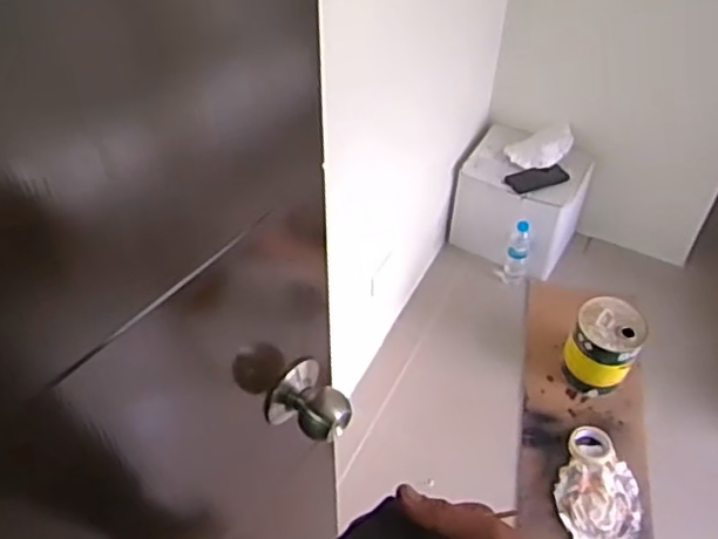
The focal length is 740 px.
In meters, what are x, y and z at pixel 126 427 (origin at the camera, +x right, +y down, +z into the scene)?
(-0.438, 0.297, 1.389)

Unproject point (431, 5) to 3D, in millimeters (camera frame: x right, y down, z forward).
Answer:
(174, -637, 1779)

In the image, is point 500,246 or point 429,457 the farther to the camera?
point 500,246

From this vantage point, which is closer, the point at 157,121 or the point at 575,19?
the point at 157,121

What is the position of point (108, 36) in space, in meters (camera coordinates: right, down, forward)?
(-0.464, -0.431, 1.368)

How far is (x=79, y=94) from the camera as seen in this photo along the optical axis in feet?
4.66

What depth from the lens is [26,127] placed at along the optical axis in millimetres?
1406

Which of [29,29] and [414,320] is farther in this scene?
[414,320]

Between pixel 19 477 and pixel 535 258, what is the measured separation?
135.0 cm

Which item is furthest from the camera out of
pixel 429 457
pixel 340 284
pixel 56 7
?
pixel 340 284

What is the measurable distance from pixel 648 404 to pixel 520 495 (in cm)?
40.5

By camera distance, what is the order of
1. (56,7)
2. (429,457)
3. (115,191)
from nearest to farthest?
(56,7)
(115,191)
(429,457)

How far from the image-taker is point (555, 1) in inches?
69.60

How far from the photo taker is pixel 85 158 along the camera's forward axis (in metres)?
1.46

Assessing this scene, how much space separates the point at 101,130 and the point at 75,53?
15.0 centimetres

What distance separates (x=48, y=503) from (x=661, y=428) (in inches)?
52.42

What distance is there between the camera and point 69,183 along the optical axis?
4.906 ft

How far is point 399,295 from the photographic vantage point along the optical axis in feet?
6.54

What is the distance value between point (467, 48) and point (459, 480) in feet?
3.46

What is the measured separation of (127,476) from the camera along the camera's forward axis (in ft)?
4.60

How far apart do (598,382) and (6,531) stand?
1.33 m

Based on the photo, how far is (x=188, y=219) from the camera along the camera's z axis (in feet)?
4.95

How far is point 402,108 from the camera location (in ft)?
6.05
